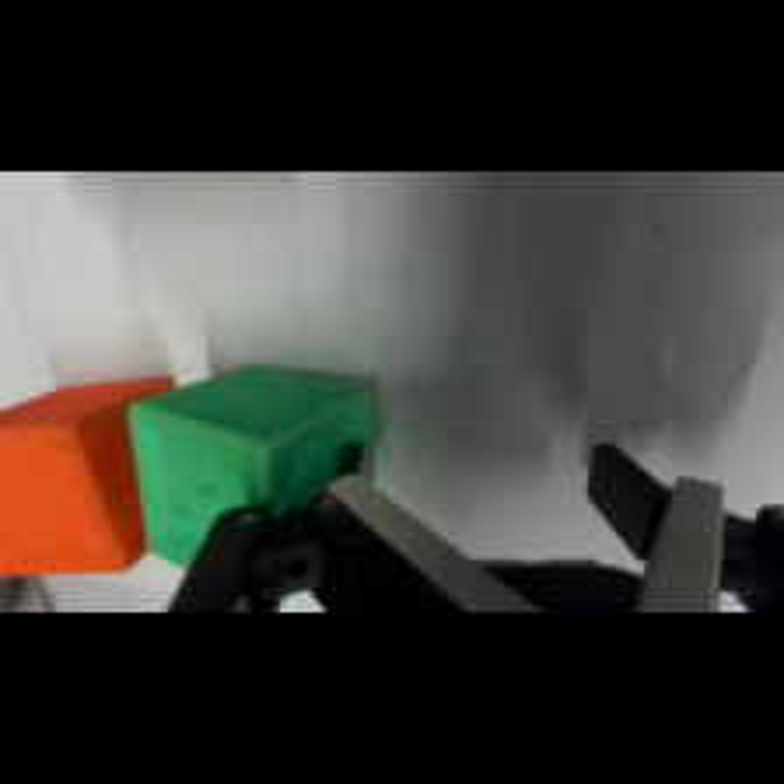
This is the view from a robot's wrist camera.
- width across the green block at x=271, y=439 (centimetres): 7
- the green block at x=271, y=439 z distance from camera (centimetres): 11
